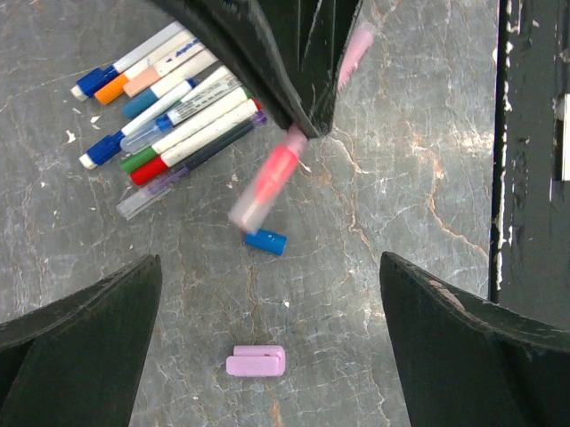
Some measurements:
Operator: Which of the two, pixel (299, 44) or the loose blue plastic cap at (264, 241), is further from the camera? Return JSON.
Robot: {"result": "loose blue plastic cap at (264, 241)"}
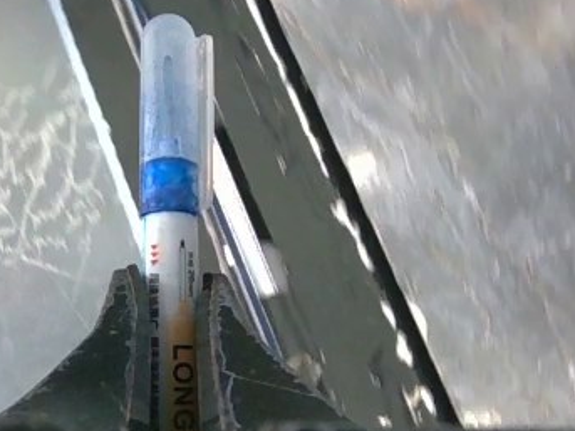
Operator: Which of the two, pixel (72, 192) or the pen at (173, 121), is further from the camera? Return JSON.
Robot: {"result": "pixel (72, 192)"}
